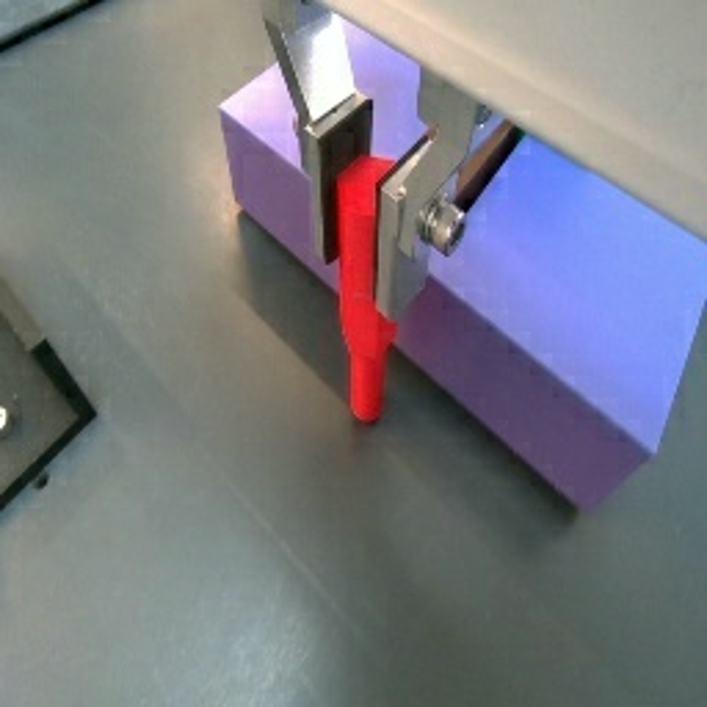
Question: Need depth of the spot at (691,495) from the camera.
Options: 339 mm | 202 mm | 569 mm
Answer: 202 mm

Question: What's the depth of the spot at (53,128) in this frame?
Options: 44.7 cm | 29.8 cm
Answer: 29.8 cm

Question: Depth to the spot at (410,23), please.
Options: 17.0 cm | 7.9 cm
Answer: 7.9 cm

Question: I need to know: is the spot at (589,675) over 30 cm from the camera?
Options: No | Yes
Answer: No

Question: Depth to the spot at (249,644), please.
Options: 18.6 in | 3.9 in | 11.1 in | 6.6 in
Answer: 6.6 in

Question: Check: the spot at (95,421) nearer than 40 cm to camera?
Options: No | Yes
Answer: Yes

